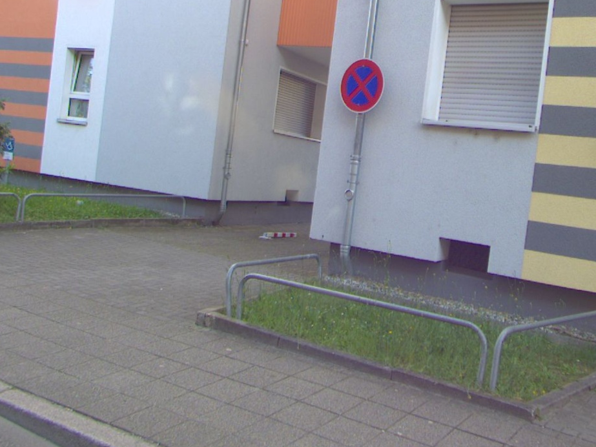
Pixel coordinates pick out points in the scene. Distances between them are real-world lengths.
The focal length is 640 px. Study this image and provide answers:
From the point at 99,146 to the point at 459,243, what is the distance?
29.7 ft

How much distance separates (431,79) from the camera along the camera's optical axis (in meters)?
6.73

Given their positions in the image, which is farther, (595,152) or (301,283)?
(301,283)

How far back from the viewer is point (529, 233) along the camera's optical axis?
241 inches

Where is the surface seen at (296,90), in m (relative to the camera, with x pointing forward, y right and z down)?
(14.67, 0.00, -2.97)

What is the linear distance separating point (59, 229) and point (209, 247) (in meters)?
2.28

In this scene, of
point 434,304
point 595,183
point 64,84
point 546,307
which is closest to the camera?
point 595,183

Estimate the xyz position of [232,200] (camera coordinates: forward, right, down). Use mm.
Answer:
(12686, -1253, -444)

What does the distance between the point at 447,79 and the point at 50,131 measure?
10094 mm

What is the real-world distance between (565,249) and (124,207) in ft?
27.1

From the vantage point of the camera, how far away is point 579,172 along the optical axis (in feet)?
19.1

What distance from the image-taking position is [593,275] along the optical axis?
5.76 m

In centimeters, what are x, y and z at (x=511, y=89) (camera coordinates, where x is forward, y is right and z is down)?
(648, 225, -136)

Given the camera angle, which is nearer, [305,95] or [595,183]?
[595,183]

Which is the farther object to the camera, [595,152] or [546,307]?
[546,307]

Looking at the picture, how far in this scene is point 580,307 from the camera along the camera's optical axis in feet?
19.6

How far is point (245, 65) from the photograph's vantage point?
490 inches

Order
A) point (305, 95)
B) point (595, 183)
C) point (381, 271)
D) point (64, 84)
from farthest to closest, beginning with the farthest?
1. point (305, 95)
2. point (64, 84)
3. point (381, 271)
4. point (595, 183)

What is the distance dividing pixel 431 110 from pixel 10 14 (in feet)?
38.7

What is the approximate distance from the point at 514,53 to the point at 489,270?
2240 millimetres

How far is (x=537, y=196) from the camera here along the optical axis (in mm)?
6056

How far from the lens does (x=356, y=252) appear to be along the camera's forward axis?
7.47 m

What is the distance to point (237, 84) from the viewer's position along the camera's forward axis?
12091 millimetres
